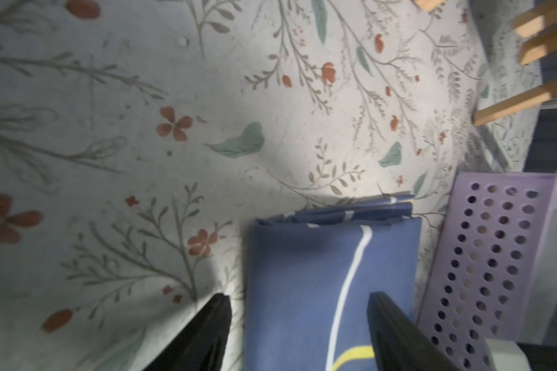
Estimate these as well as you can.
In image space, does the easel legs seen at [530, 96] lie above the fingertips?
yes
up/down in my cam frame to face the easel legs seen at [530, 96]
up
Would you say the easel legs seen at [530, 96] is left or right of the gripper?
right
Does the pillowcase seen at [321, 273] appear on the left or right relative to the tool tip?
right
